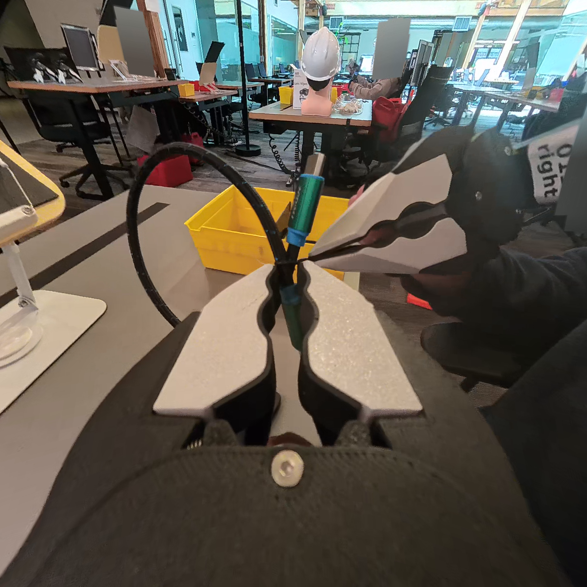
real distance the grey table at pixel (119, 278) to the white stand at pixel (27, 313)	140 mm
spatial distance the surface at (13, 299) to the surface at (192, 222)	339 mm
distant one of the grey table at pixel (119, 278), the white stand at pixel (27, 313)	the grey table
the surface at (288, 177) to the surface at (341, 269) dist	3142 mm
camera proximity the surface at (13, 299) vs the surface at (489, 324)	the surface at (489, 324)
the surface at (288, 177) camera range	2983 mm
